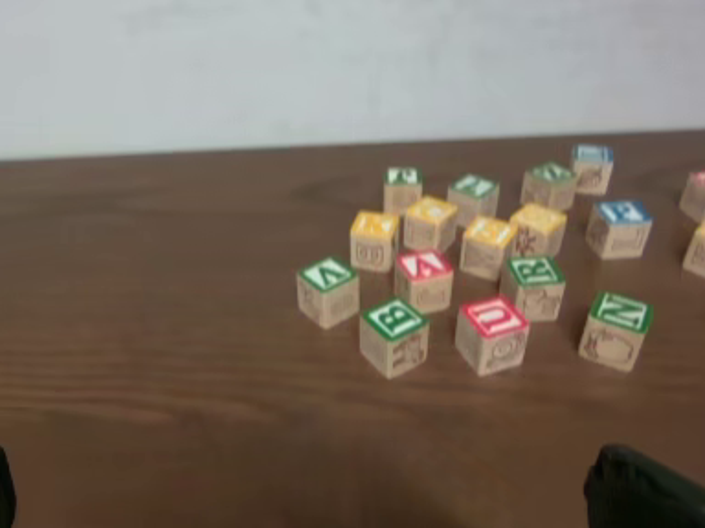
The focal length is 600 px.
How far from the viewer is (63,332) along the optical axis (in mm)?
385

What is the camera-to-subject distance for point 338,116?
599 mm

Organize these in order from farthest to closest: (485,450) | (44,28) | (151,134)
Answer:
1. (151,134)
2. (44,28)
3. (485,450)

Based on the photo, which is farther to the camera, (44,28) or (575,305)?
(44,28)

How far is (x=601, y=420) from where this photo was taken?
32.9 centimetres

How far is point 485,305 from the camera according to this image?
1.175 feet

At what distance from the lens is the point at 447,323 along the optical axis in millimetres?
390

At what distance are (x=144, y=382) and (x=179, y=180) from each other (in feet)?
0.86

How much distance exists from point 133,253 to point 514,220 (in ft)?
0.95

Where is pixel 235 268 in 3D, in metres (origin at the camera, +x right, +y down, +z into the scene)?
(-0.088, 0.003, 0.443)

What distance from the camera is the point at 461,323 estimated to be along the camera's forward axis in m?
0.36

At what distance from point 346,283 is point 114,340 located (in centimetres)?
15.6

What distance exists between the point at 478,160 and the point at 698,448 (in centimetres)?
32.7

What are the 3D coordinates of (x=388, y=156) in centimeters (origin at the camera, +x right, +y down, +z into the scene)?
(3.3, -10.4, 58.7)

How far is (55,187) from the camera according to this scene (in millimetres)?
555

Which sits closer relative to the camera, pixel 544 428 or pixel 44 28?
pixel 544 428

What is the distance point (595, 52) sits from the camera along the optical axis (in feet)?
1.88

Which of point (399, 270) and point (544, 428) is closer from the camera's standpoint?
point (544, 428)

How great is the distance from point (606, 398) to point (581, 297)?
0.09 m

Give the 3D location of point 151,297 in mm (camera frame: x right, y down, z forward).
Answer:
(-144, 24, 415)

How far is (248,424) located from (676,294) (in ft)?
0.95

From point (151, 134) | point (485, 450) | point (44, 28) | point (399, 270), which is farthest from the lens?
point (151, 134)

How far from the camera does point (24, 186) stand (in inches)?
21.91
